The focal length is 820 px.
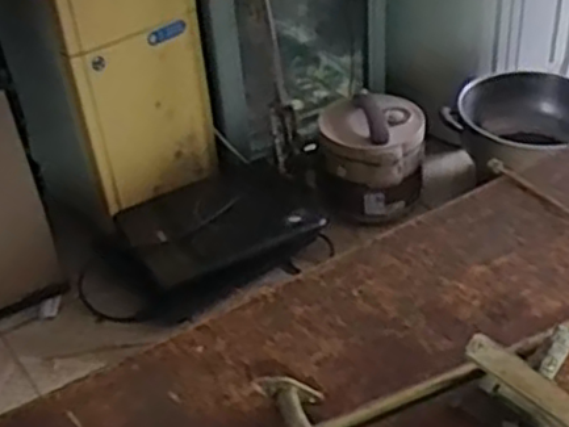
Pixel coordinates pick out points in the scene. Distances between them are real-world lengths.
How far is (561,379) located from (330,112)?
130.3 centimetres

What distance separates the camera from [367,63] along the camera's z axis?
181.4cm

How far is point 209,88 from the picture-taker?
5.405 feet

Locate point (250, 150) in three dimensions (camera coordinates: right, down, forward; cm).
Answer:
(-6.5, -13.3, 176.9)

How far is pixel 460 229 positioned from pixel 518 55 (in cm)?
145.8

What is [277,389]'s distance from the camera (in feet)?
1.312

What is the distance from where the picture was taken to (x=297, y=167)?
1701 mm

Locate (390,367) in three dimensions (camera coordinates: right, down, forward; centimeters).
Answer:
(5.7, 8.0, 42.1)

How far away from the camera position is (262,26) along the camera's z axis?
5.378 ft

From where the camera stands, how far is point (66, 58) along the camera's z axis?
4.588 feet

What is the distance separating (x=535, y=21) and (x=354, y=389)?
5.291ft

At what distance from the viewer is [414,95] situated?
5.918 feet

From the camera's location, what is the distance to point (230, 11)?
157.8 centimetres

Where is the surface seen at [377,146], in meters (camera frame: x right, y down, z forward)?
(0.190, -0.131, 1.608)

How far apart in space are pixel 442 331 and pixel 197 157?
1.279 m

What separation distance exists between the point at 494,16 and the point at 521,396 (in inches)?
59.70

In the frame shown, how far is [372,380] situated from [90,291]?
121.0 cm

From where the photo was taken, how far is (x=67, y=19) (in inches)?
53.40
